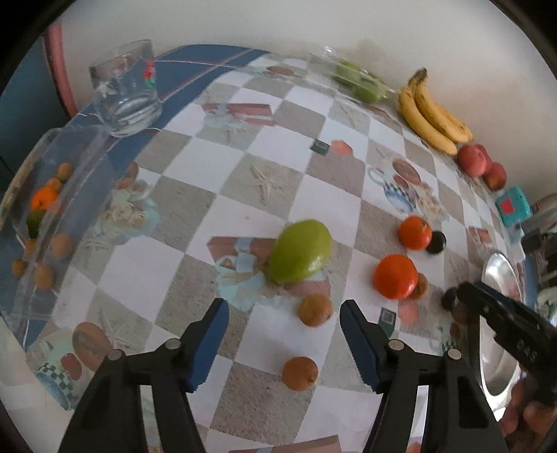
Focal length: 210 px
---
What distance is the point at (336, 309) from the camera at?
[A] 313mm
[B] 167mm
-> B
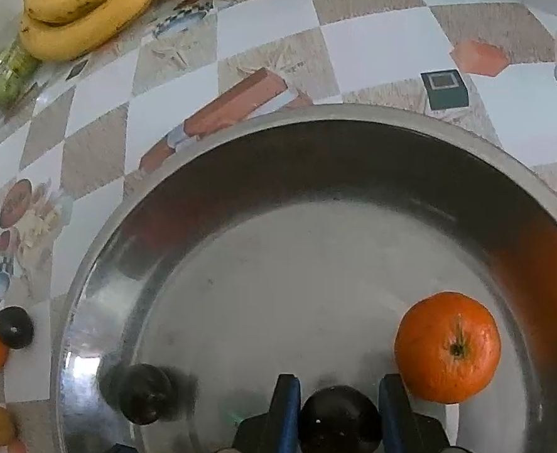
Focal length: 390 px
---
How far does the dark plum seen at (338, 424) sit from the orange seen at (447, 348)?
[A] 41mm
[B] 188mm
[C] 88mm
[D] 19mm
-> A
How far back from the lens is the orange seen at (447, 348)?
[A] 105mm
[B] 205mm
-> A
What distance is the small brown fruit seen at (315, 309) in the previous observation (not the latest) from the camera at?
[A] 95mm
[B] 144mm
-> B
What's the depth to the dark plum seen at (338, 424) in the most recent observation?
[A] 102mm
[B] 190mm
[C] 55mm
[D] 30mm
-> A
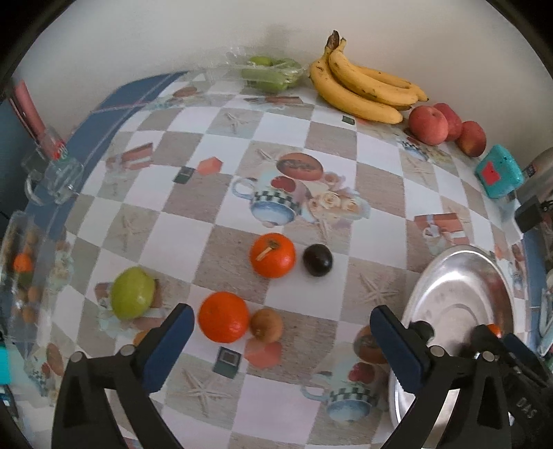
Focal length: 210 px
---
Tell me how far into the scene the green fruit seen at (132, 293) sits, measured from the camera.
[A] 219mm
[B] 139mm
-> B
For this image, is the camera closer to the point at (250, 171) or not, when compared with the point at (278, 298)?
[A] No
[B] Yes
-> A
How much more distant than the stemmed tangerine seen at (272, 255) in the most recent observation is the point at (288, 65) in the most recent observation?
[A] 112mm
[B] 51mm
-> A
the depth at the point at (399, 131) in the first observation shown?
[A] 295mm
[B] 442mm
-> A
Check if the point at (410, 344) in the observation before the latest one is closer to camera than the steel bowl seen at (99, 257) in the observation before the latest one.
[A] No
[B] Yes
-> B
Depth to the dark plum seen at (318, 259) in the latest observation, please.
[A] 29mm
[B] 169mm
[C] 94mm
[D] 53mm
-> B
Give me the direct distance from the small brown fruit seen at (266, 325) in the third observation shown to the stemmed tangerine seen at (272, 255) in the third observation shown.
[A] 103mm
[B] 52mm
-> B
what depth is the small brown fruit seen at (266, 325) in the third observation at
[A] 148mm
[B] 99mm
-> A
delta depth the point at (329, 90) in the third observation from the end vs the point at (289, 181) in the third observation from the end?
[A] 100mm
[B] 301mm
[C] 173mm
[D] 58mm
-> A
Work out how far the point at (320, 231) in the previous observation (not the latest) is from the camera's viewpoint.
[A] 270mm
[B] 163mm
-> B
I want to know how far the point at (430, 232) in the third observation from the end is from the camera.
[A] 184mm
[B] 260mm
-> A
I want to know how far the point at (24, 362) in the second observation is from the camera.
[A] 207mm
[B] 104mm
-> A
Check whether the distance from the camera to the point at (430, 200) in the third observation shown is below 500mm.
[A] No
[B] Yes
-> B
